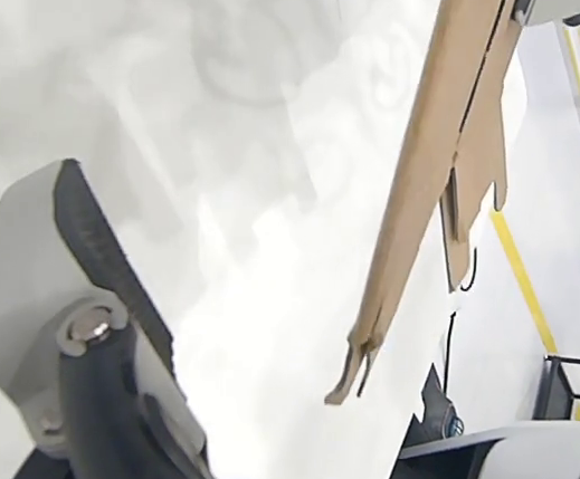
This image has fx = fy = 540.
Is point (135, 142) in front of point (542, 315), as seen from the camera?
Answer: Yes.
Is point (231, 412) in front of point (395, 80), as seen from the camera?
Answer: Yes.
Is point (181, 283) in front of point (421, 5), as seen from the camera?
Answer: Yes.
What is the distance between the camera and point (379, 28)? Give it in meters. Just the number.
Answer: 0.399
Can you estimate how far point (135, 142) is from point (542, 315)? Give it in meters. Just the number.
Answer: 2.505
